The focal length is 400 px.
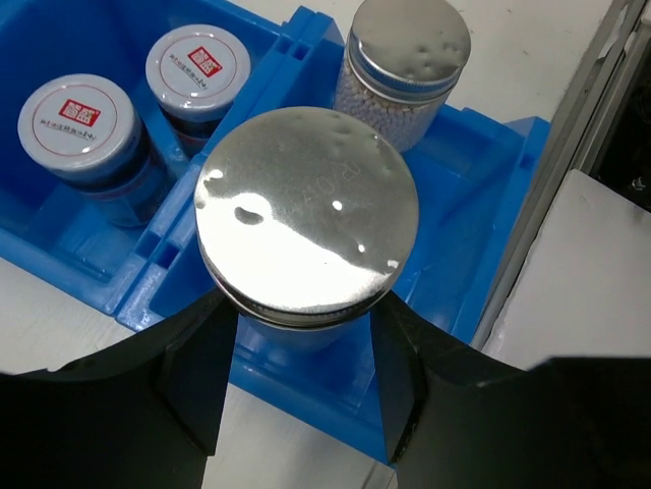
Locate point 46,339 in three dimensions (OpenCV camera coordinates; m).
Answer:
(-0.189, 0.063, 0.274)

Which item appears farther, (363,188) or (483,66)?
(483,66)

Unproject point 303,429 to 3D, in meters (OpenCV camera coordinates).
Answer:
(-0.010, 0.123, 0.271)

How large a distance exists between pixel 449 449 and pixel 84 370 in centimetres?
6.3

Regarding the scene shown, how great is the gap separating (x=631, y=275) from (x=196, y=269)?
0.334 meters

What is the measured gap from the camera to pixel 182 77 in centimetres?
22.7

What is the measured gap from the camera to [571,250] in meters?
0.320

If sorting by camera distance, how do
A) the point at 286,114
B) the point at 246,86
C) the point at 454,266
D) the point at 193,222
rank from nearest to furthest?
the point at 286,114 < the point at 193,222 < the point at 246,86 < the point at 454,266

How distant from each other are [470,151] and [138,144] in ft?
0.757

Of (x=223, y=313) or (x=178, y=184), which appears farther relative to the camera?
(x=178, y=184)

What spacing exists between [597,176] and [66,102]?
402mm

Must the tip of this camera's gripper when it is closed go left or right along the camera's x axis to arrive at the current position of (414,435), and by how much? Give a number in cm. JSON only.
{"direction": "right", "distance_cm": 2.4}

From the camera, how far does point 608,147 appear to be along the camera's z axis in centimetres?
35.2

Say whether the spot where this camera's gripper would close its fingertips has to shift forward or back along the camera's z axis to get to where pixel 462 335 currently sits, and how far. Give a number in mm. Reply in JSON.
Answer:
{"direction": "forward", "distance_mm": 37}

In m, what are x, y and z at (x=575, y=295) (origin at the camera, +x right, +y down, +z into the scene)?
(0.201, 0.037, 0.309)

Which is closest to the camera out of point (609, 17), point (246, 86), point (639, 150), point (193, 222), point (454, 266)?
point (193, 222)

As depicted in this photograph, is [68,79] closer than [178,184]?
No

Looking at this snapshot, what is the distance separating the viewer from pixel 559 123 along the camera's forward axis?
0.360 metres

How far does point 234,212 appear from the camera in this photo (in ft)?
0.339

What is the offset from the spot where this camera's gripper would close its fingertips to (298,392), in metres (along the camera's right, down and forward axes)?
(-0.004, 0.049, 0.033)

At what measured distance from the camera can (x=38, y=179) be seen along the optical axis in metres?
0.283

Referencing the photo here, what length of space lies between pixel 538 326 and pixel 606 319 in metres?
0.057

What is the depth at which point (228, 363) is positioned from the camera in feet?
0.436

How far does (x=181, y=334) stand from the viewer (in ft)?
0.313

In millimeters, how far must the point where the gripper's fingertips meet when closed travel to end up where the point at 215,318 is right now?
41

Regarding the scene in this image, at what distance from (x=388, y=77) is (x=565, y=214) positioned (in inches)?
9.21

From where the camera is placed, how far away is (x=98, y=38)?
10.61 inches
